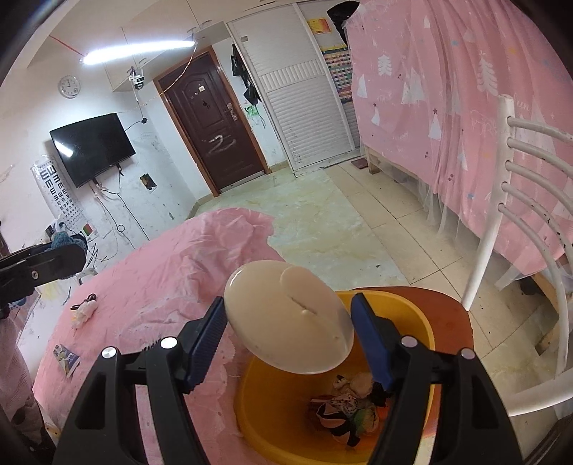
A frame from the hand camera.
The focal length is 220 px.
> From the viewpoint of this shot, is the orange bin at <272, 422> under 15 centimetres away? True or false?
false
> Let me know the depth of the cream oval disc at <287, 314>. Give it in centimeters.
11 centimetres
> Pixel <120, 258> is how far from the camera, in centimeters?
137 centimetres
